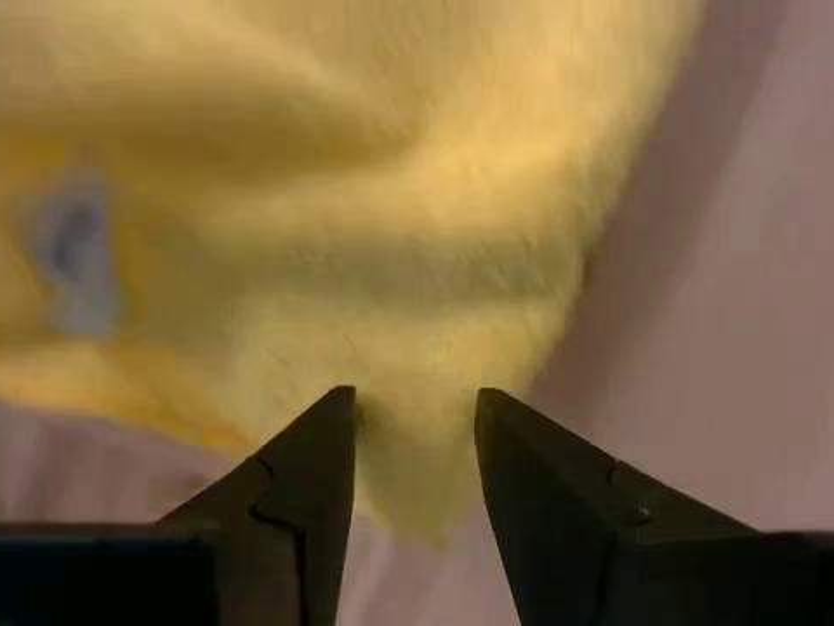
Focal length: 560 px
Query: Which way should the white tag near (70, 228) slide to get farther from the centre of the photo, left or right?
Result: left
Query: The white tag near (70, 228) never gets reached by a sideways scan starting at the image centre if the scan goes which way, right or left?
Result: right
